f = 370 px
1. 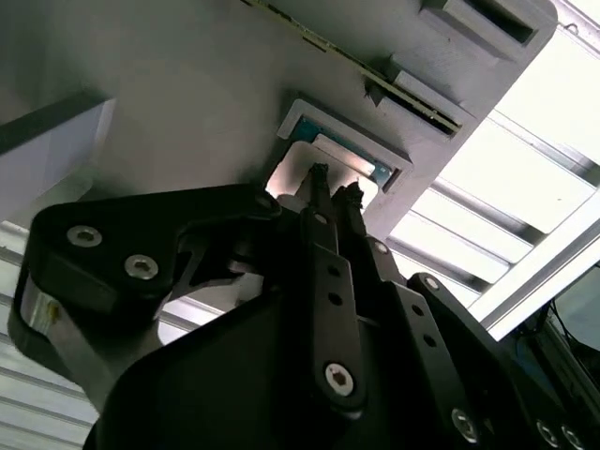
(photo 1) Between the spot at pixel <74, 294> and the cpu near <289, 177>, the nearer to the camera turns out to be the spot at pixel <74, 294>.
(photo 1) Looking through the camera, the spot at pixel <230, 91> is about sixteen centimetres away.
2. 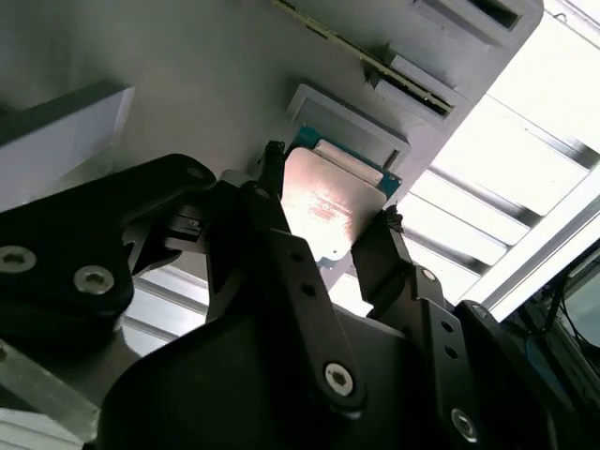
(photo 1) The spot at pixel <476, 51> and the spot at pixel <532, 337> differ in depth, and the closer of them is the spot at pixel <476, 51>.
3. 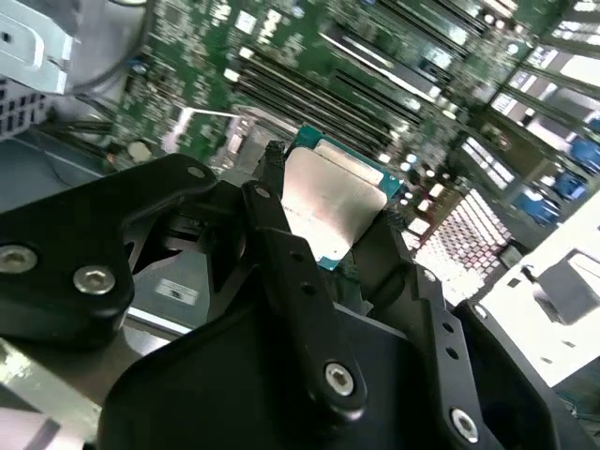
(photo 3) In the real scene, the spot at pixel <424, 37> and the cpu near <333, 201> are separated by twenty-two centimetres, point to point.
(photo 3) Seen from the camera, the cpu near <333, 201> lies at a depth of fourteen centimetres.
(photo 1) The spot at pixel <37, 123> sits twelve centimetres from the camera.
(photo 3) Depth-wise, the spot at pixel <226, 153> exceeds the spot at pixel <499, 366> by twenty-five centimetres.
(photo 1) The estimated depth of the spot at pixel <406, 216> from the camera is nineteen centimetres.
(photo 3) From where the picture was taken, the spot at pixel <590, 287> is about thirty centimetres away.
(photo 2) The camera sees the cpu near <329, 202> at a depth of fifteen centimetres.
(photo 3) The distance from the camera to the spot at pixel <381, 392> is seven centimetres.
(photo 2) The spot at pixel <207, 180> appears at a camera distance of eleven centimetres.
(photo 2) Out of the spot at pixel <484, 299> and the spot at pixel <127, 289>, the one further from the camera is the spot at pixel <484, 299>.
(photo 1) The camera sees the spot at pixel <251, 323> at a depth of eight centimetres.
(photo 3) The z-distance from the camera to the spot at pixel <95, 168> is thirty-seven centimetres.
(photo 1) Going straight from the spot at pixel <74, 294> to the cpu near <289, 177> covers eleven centimetres.
